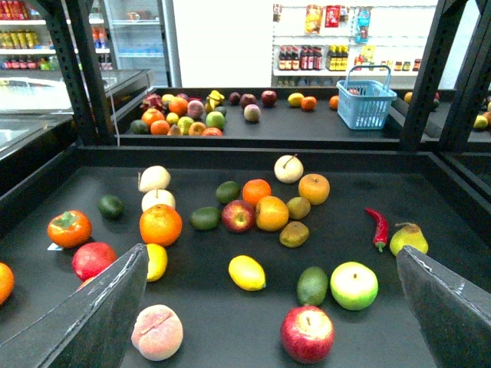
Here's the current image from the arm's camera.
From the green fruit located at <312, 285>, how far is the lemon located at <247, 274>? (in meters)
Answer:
0.126
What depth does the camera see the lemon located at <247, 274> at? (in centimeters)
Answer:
60.2
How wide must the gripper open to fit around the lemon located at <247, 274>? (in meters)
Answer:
0.063
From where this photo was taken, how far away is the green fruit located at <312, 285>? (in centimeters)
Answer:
57.1
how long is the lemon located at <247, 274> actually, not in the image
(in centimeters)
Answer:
8.8
